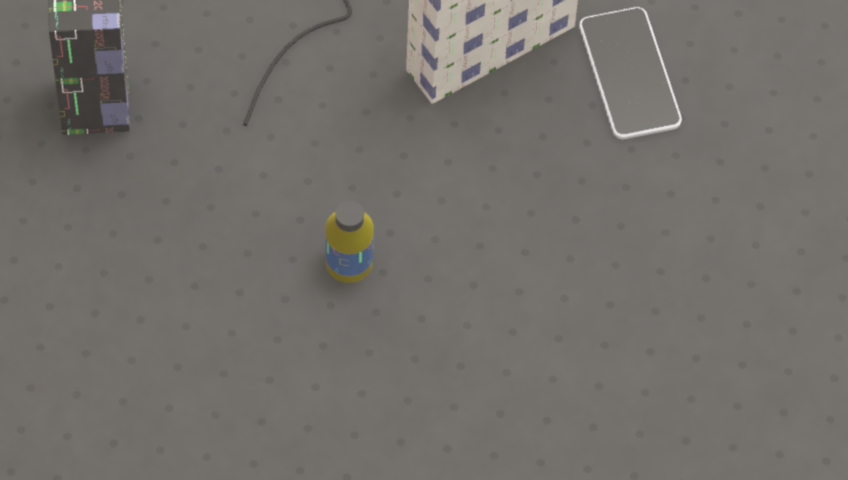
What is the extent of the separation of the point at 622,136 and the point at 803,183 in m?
0.202

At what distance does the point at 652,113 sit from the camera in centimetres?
362.1

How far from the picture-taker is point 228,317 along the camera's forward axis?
3.493 m

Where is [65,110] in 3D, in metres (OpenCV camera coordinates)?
(-0.384, -0.139, 3.554)

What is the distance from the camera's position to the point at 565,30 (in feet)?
12.062

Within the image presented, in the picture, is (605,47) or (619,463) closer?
(619,463)

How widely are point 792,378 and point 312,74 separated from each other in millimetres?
628

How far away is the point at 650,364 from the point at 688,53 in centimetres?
39.1

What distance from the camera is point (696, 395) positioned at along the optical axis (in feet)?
11.362

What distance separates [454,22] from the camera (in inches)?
138.15

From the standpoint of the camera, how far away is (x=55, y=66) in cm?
347.6

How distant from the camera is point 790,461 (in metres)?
3.429

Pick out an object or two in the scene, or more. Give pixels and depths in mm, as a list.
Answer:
- box (89, 65): 3479 mm
- bottle (349, 243): 3451 mm

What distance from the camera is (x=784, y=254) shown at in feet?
11.642

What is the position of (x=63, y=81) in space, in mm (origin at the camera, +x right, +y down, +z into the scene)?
(-381, -167, 3503)

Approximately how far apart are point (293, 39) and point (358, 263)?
0.311 metres
